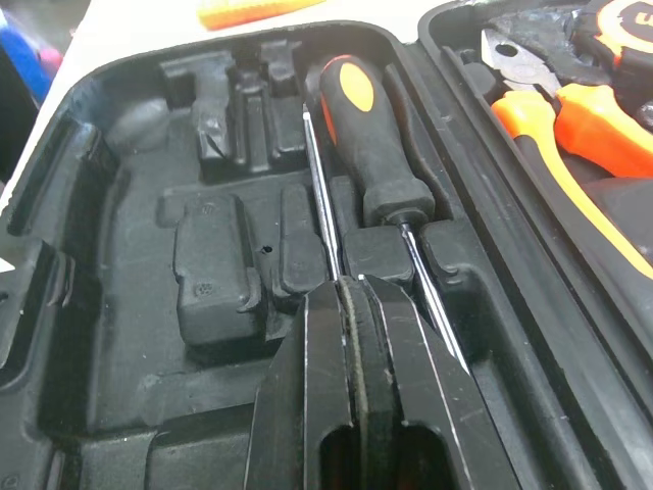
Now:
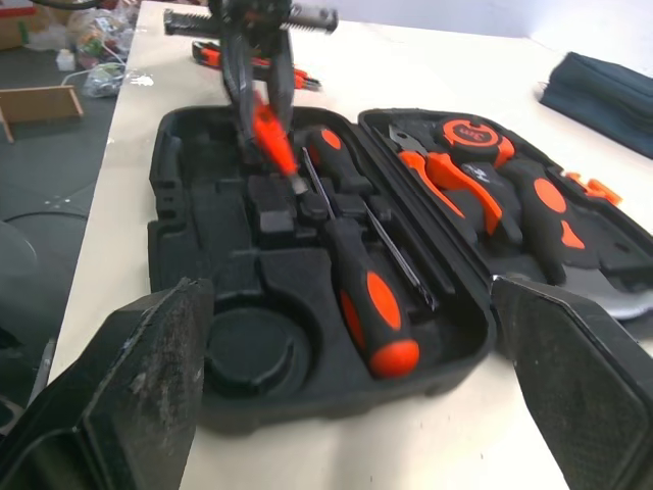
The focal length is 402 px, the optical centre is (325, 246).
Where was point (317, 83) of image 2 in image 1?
out of view
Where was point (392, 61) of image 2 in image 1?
out of view
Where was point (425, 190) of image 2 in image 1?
[555, 212]
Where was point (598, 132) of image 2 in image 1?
out of view
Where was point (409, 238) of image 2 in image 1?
[508, 354]
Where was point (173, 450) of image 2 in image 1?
on the gripper
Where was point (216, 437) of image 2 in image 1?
out of view
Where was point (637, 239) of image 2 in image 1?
out of view
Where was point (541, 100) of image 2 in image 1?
out of view
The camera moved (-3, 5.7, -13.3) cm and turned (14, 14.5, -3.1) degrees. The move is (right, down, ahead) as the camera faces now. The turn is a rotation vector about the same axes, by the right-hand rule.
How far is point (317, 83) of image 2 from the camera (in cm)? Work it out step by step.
Match in image 1: out of view, so can't triangulate
Estimated depth ~ 45.0 cm
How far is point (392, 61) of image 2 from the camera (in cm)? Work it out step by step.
Match in image 1: out of view, so can't triangulate
Estimated depth ~ 58.1 cm
